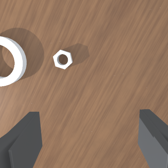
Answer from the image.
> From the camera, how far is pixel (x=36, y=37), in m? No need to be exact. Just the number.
0.39
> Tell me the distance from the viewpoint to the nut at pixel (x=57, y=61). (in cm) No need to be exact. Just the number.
38
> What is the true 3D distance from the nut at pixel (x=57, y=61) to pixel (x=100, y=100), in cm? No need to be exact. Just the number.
14
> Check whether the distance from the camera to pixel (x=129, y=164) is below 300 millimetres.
no
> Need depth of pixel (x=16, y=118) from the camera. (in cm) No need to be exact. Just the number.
43
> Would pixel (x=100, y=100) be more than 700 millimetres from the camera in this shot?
no
